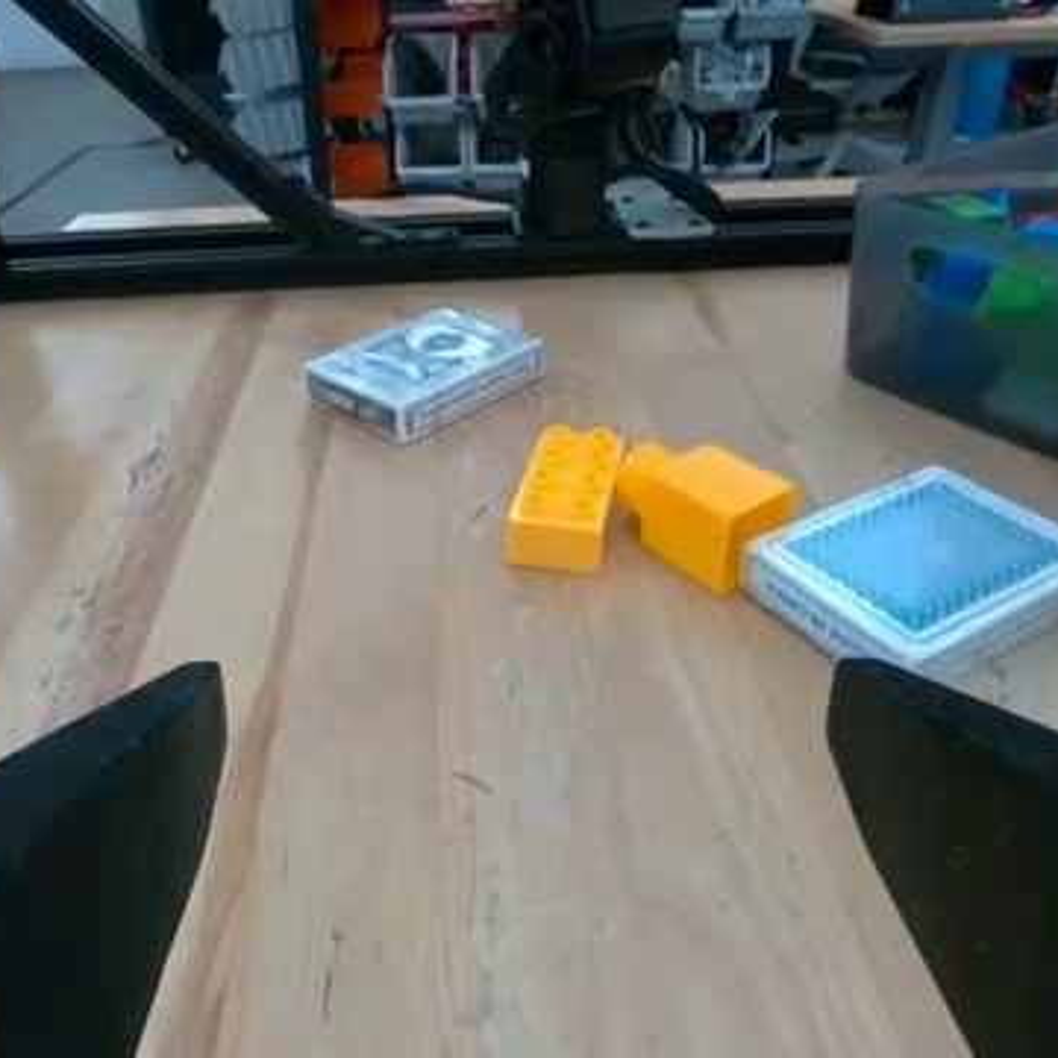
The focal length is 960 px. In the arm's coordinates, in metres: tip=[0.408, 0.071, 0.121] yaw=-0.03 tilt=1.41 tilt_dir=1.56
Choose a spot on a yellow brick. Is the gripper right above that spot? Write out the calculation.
Yellow brick: pixel (562, 501)
Where the gripper would land: below the image
Gap right in the image ≈ 0.025 m
Gap up in the image ≈ 0.204 m
Image right, in the arm's axes = (cos(yaw), sin(yaw)) = (cos(-0.03), sin(-0.03)) = (1.000, -0.030)
Image up, in the arm's axes = (-sin(yaw), cos(yaw)) = (0.030, 1.000)
Move = gap right * image right + gap up * image up = 0.025 * (1.000, -0.030) + 0.204 * (0.030, 1.000) = (0.031, 0.203) m
Goal = tip + move = (0.408, 0.071) + (0.031, 0.203) = (0.439, 0.274) m
Length of the move = sqrt(0.031^2 + 0.203^2) = 0.205 m
Lined up (within 0.02 m)? 0.205 >= 0.02, so no
